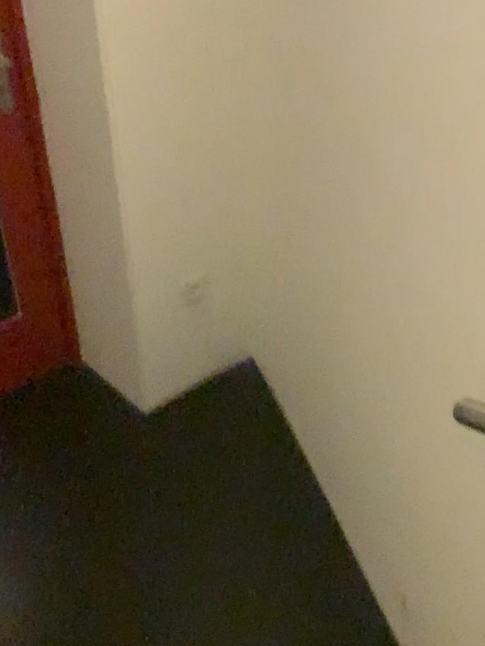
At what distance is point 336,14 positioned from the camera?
2.10 metres

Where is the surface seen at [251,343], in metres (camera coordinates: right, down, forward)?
(0.03, 0.06, 3.32)

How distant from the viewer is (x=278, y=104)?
8.51ft

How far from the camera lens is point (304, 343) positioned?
277 centimetres

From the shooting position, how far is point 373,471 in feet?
8.12

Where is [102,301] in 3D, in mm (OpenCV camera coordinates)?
(-376, -57, 3084)

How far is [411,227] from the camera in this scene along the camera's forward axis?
1.95 m

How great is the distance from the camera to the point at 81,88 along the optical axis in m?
2.65

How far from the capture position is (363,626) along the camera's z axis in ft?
8.52

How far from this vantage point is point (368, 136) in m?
2.06

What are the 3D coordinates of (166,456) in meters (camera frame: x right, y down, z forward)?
(-0.20, 0.36, 3.04)

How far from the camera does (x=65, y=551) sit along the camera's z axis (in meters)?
2.80
